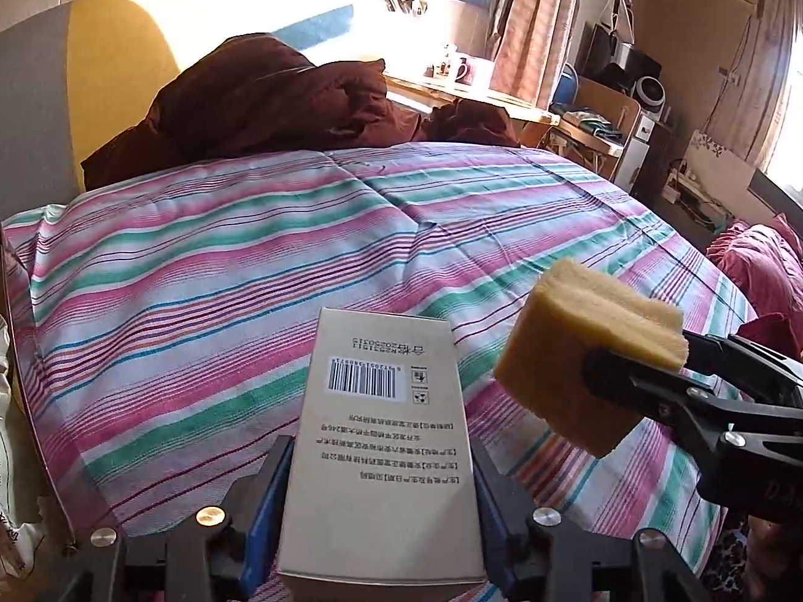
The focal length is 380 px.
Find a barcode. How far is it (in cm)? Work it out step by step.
Location: (366, 380)
Edges: (328, 373), (404, 384)
Span in pixels = √((404 - 328)² + (384 - 373)²) = 77 px
True span ≈ 2.4 cm
Distance from the camera = focal length · true span / span in pixels = 380 · 2.4 / 77 = 11.8 cm
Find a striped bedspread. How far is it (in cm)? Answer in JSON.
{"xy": [238, 281], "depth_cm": 22.4}
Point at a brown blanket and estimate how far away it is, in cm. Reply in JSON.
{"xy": [275, 97], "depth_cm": 32.5}
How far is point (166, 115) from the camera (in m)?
0.352
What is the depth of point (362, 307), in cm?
22.5
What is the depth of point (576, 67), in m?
1.573
